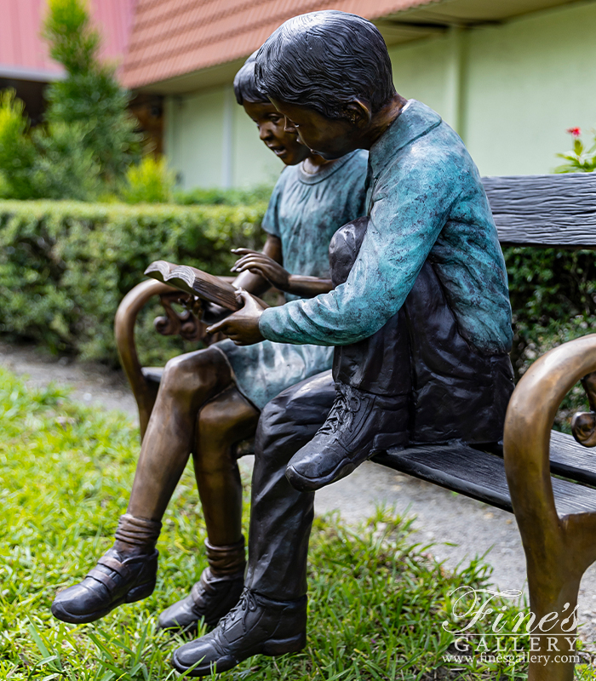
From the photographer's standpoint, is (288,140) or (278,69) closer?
(278,69)

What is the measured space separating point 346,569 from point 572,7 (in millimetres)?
4068

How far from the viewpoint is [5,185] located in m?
7.82

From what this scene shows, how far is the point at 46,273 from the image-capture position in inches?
235

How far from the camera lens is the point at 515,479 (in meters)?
1.29

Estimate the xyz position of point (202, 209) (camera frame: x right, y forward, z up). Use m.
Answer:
(-0.58, 4.62, 0.80)

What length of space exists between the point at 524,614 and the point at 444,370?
868mm

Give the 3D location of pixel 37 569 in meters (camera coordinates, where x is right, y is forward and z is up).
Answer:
(-0.86, 2.52, -0.76)

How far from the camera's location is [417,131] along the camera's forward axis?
1.66m

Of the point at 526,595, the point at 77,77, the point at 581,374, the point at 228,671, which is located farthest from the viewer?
the point at 77,77

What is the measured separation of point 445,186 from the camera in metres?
1.60

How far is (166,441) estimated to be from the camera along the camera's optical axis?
78.9 inches

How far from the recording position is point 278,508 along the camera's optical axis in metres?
1.83

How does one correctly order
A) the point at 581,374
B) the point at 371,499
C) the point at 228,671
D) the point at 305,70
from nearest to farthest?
the point at 581,374
the point at 305,70
the point at 228,671
the point at 371,499

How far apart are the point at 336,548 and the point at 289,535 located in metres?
0.96

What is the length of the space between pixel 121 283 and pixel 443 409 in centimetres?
380

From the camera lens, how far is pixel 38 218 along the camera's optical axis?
582 cm

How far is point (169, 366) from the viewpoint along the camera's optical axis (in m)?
2.08

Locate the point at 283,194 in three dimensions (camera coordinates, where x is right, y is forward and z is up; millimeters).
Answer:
(-46, 2330, 449)

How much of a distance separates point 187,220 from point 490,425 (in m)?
3.16

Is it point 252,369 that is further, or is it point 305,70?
point 252,369

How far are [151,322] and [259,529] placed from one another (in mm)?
3314

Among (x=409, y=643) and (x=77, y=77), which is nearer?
(x=409, y=643)
